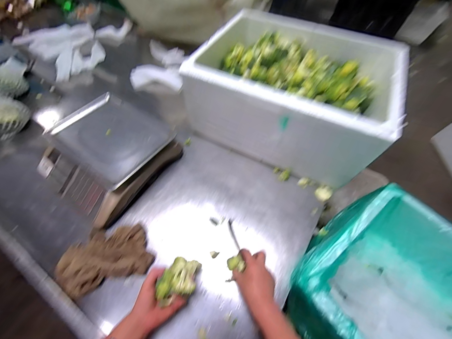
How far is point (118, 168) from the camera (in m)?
0.575
